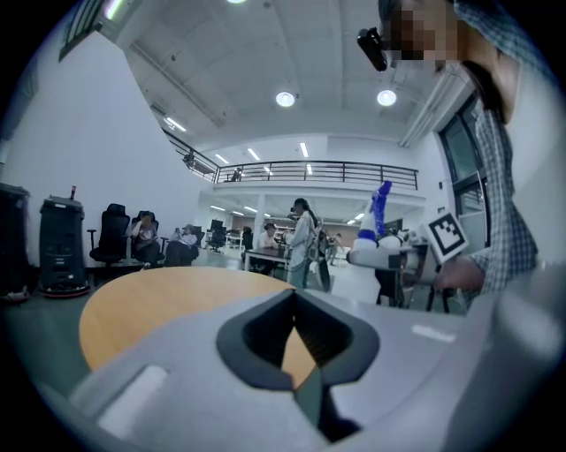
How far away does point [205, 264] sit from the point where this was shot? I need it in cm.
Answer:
Approx. 302.6 cm.
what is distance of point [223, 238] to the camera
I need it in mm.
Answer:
Approx. 4557 mm.
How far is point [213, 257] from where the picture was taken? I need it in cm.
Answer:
Approx. 378.7 cm.
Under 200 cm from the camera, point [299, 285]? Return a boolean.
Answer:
True
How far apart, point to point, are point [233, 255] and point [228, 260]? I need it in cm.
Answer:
Approx. 87.4 cm.
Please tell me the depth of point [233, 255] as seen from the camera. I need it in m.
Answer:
Approx. 4.594 m.
